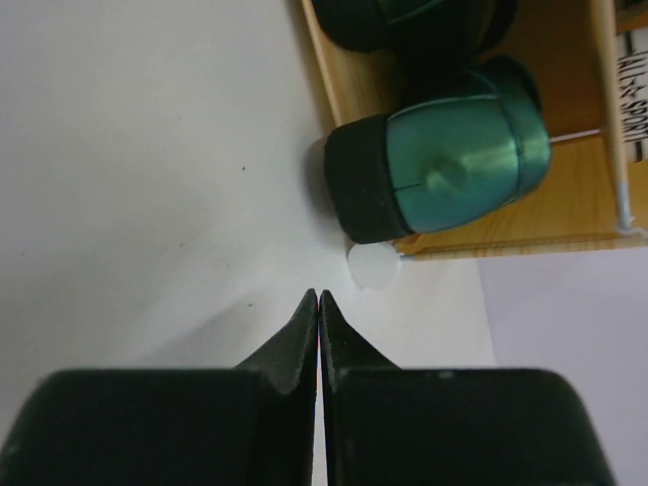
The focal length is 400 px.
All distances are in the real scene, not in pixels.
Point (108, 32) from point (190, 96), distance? It's about 1.5 inches.
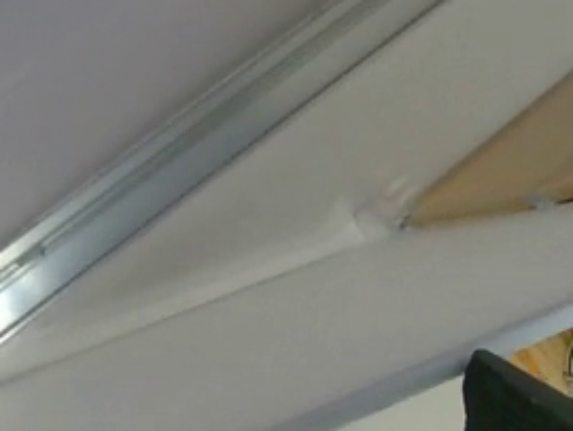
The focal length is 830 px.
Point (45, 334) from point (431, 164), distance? It's about 9.6 inches.
